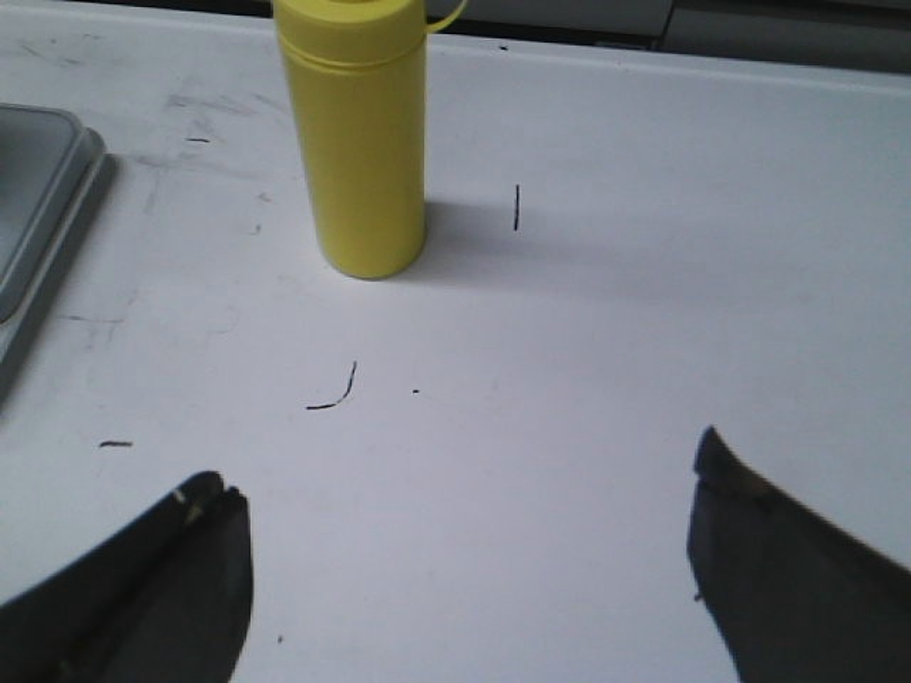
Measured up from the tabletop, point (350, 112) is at 124 millimeters.
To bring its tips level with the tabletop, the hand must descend 210 millimeters.
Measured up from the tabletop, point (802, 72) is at 0 millimeters.
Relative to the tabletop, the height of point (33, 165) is 37 millimeters.
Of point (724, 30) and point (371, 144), point (724, 30) is lower.
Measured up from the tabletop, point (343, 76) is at 142 millimeters.
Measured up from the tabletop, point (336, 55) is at 151 millimeters.
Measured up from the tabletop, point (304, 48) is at 152 millimeters.
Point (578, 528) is 0 millimeters above the tabletop.
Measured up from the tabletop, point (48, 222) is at 29 millimeters.
